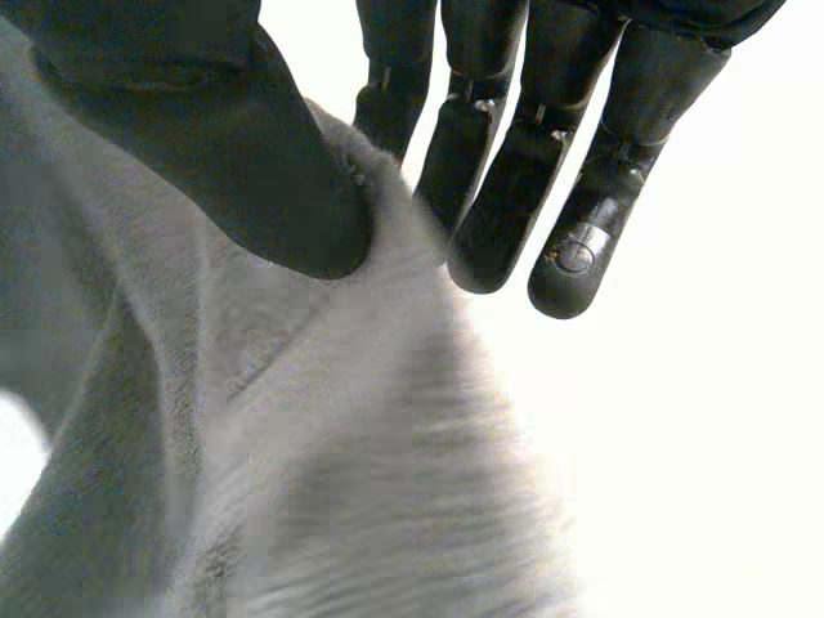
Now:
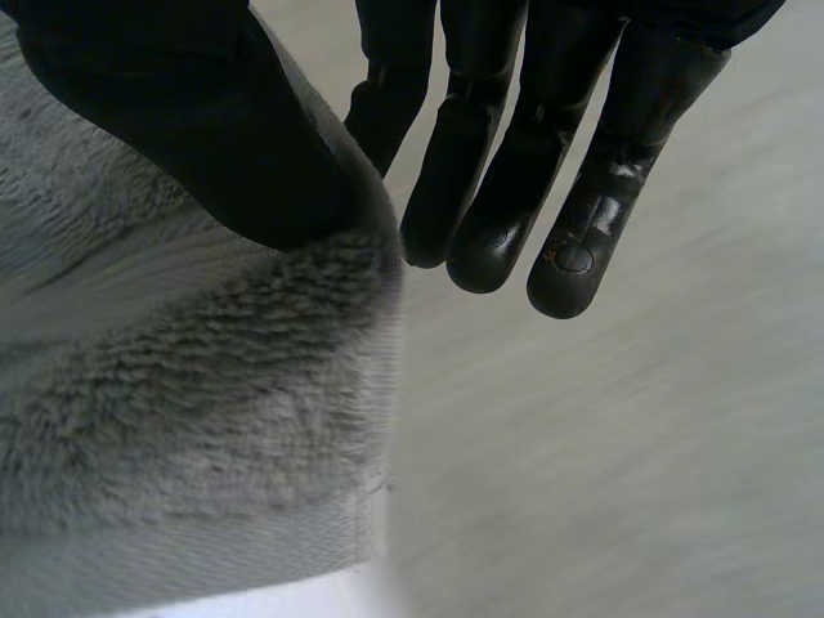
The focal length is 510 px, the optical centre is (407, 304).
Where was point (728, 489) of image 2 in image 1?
out of view
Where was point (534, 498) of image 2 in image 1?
out of view
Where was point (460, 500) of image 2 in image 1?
out of view
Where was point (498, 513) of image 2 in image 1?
out of view
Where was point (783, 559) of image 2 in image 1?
out of view
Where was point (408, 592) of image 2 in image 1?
out of view
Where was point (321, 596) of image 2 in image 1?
out of view
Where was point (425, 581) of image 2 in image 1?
out of view
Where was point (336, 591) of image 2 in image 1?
out of view
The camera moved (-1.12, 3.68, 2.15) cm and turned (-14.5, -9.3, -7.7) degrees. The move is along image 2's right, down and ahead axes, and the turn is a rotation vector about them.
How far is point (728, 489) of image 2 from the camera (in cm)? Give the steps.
Match in image 1: out of view, so can't triangulate
Depth by eye ≈ 48.3 cm
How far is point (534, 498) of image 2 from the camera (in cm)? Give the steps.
Match in image 1: out of view, so can't triangulate
Depth by eye ≈ 52.9 cm
